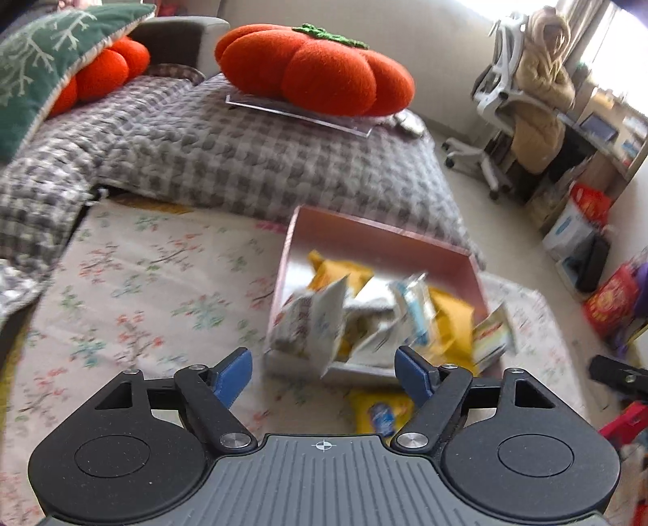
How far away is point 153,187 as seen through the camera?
0.331 m

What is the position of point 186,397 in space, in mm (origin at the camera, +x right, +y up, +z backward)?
(-40, -34, -76)

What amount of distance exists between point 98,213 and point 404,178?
42.2 centimetres

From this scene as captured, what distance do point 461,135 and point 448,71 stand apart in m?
0.552

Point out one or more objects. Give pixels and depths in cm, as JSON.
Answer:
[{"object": "orange pumpkin pillow", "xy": [316, 69], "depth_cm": 34.3}, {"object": "grey checked cushion", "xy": [259, 150], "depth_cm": 35.9}, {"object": "pink box", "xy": [379, 239], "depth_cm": 37.9}, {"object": "floral cloth", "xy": [134, 291], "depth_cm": 26.4}]

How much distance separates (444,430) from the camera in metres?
0.065

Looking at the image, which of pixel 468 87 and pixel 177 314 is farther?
pixel 468 87

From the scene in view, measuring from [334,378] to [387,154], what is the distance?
0.362 m

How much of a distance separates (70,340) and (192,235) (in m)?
0.186

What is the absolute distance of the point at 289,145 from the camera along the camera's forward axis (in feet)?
1.244

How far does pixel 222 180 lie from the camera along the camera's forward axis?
0.350m

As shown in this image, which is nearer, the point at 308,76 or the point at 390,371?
the point at 390,371

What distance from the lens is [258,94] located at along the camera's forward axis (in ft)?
1.314

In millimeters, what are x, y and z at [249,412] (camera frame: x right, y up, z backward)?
(-64, -114, -236)

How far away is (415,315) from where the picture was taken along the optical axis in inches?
11.71

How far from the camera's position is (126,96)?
39.1cm

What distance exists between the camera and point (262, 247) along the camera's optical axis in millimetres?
353

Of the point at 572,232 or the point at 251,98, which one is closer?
the point at 251,98
